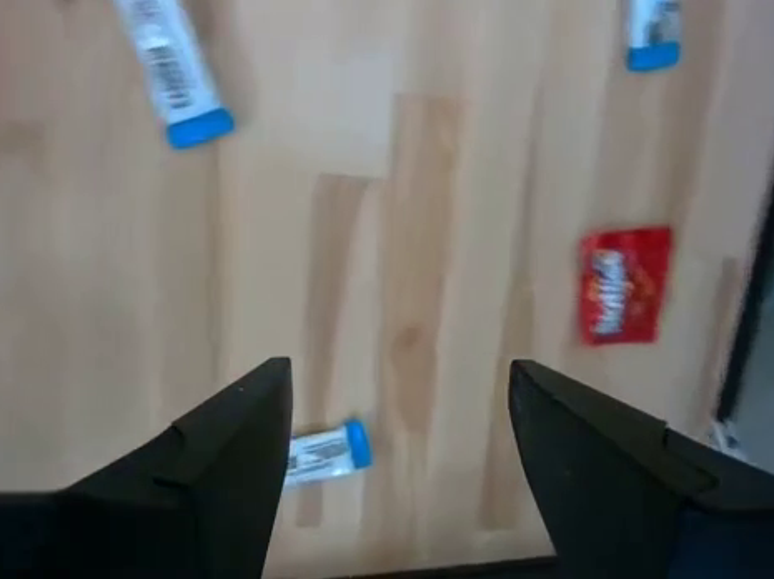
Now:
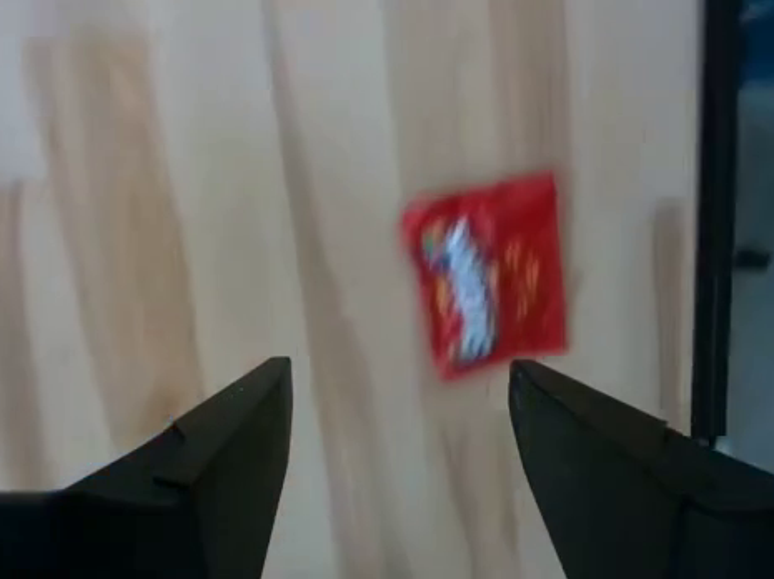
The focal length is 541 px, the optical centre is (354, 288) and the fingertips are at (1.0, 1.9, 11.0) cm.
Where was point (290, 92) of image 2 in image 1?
[538, 146]
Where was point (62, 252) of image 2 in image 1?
[380, 226]
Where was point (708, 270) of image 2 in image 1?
[754, 296]
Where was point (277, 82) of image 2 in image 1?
[532, 138]
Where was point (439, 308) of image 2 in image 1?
[588, 300]
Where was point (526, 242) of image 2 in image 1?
[648, 269]
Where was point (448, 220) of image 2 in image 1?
[608, 247]
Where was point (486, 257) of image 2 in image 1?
[624, 274]
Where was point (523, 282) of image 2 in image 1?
[642, 294]
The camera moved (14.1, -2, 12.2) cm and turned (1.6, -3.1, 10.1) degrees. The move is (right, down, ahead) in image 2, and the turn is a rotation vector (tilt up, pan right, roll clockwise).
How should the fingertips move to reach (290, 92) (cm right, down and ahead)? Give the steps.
Match in image 1: (538, 146)
Lens distortion: small
With the camera's turn undone = (538, 146) rotated by (-1.6, 3.1, -10.1) degrees = (543, 127)
Parallax in x = 543 - 290 = 253 px
Pixels from centre = 543 - 354 = 189 px
Depth = (focal length * move right - pixels from centre * move ahead) / parallax = (541 * 14.1 - 189 * 12.2) / 253 = (7628.1 - 2305.8) / 253 = 5322.3 / 253 = 21.0 cm
Right of the camera = (x - centre x) * depth / focal length = (290 - 354) * 21.0 / 541 = -2.5 cm
Down from the camera = (y - centre y) * depth / focal length = (92 - 288) * 21.0 / 541 = -7.6 cm
From the fingertips = (right, down, depth) - fingertips = (-2.5, -7.6, 21.0) - (1.0, 1.9, 11.0) = (-3.5, -9.5, 10.0) cm
If I closed now, would that point be between the fingertips? no
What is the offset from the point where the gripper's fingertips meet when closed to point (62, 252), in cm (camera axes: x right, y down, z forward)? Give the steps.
Match in image 1: (380, 226)
Lens distortion: small
With the camera's turn undone = (380, 226) rotated by (-1.6, 3.1, -10.1) degrees = (399, 235)
Parallax in x = 399 - 62 = 337 px
Pixels from centre = 399 - 354 = 45 px
Depth = (focal length * move right - pixels from centre * move ahead) / parallax = (541 * 14.1 - 45 * 12.2) / 337 = (7628.1 - 549) / 337 = 7079.1 / 337 = 21.0 cm
Right of the camera = (x - centre x) * depth / focal length = (62 - 354) * 21.0 / 541 = -11.3 cm
Down from the camera = (y - centre y) * depth / focal length = (252 - 288) * 21.0 / 541 = -1.4 cm
From the fingertips = (right, down, depth) - fingertips = (-11.3, -1.4, 21.0) - (1.0, 1.9, 11.0) = (-12.3, -3.3, 10.0) cm
If I closed now, would that point be between the fingertips? no
